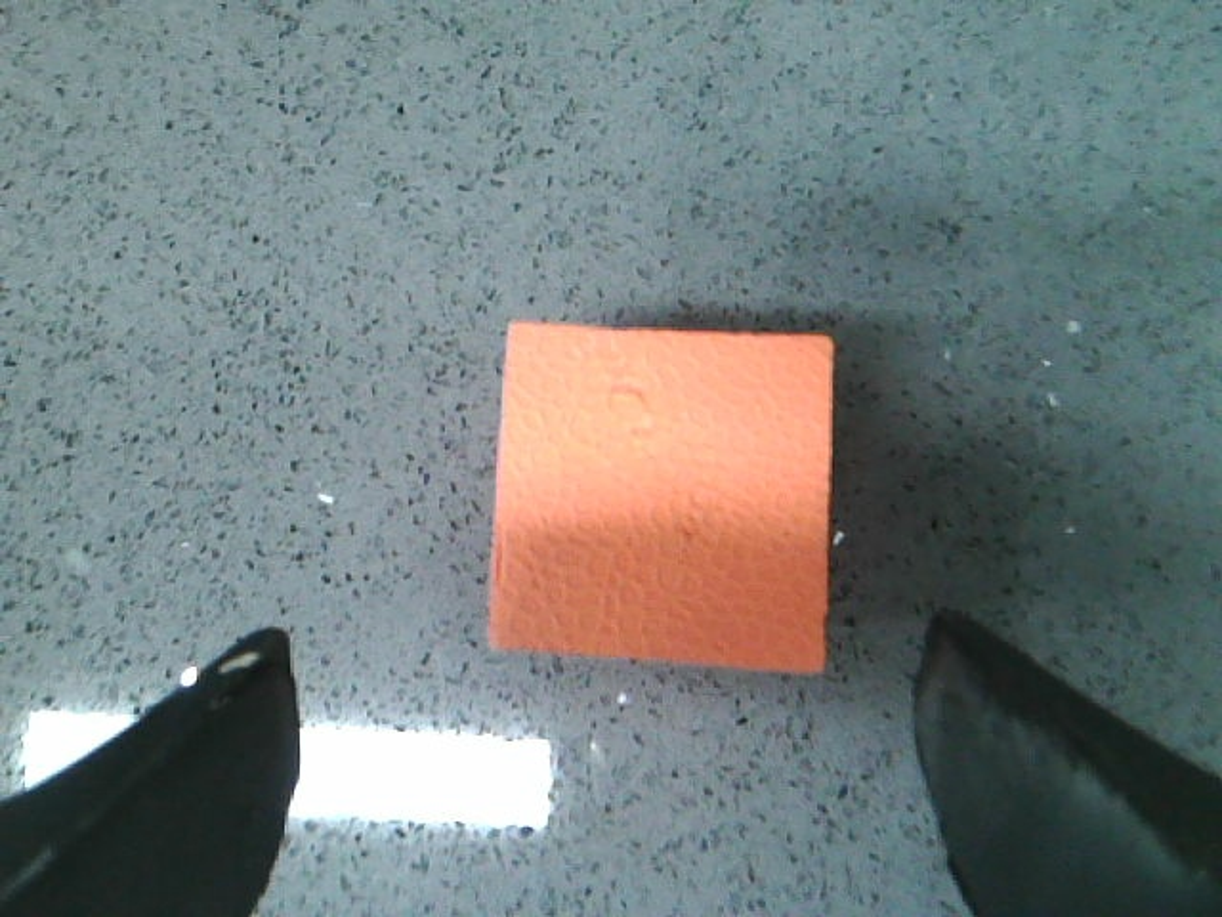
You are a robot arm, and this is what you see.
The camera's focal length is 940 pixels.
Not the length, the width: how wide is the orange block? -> 60 millimeters
